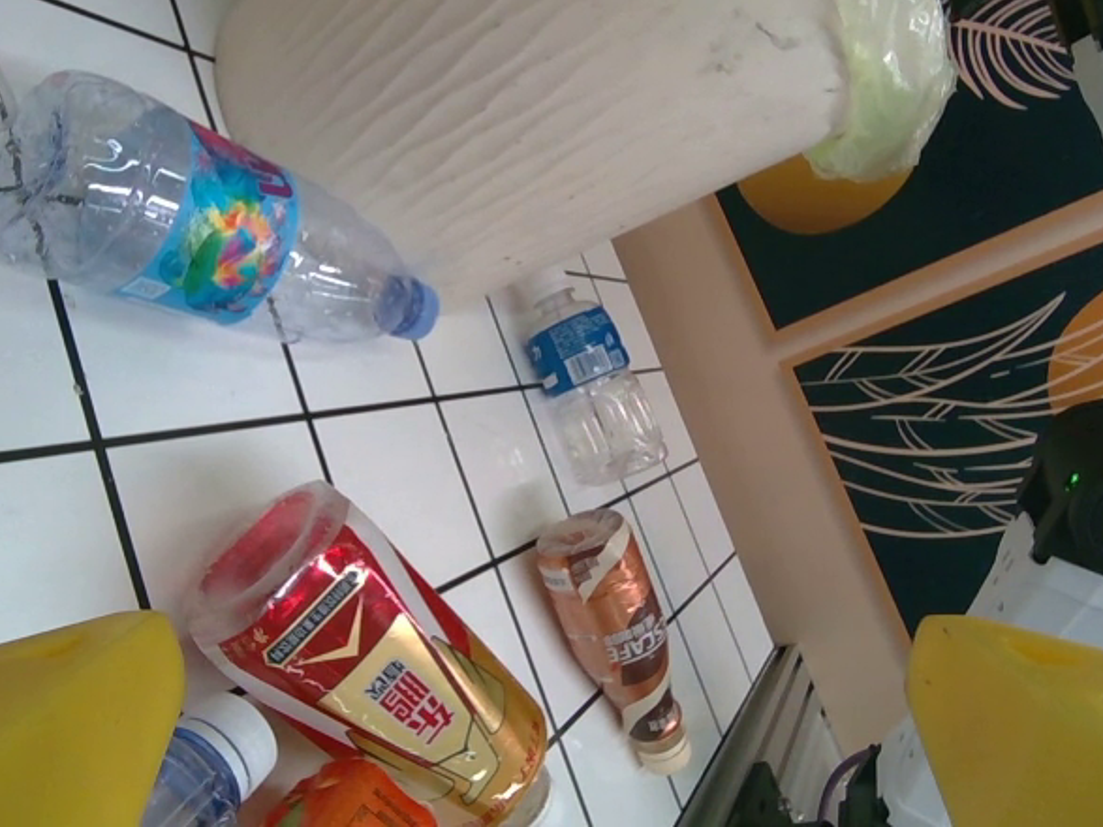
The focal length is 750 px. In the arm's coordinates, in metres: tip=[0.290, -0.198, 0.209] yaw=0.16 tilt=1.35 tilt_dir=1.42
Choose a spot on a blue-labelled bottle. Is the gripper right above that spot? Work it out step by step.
Blue-labelled bottle: pixel (220, 235)
Going straight down, the gripper lands: left of the picture
Offset right in the picture ≈ -0.012 m (as if seen from straight overhead; perspective puts the point's pixel right of the landing spot)
Offset up in the picture ≈ 0.175 m
Picture right, in the arm's axes = (cos(yaw), sin(yaw)) = (cos(0.16), sin(0.16)) = (0.987, 0.159)
Picture up, in the arm's axes = (-sin(yaw), cos(yaw)) = (-0.159, 0.987)
Move = offset right × picture right + offset up × picture up = -0.012 × (0.987, 0.159) + 0.175 × (-0.159, 0.987) = (-0.040, 0.171) m
New position = tip + move = (0.290, -0.198) + (-0.040, 0.171) = (0.250, -0.027) m
Length of the move = √((-0.040)² + 0.171²) = 0.176 m
Lined up (within 0.02 m)? 0.176 ≥ 0.02, so no
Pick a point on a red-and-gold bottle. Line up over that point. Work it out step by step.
Red-and-gold bottle: pixel (376, 675)
Going straight down, the gripper lands: left of the picture
Offset right in the picture ≈ 0.091 m
Offset up in the picture ≈ 0.052 m
Picture right, in the arm's axes = (cos(yaw), sin(yaw)) = (cos(0.16), sin(0.16)) = (0.987, 0.159)
Picture up, in the arm's axes = (-sin(yaw), cos(yaw)) = (-0.159, 0.987)
Move = offset right × picture right + offset up × picture up = 0.091 × (0.987, 0.159) + 0.052 × (-0.159, 0.987) = (0.082, 0.066) m
New position = tip + move = (0.290, -0.198) + (0.082, 0.066) = (0.372, -0.132) m
Length of the move = √(0.082² + 0.066²) = 0.105 m
Lined up to begin with (within 0.02 m)? 0.105 ≥ 0.02, so no
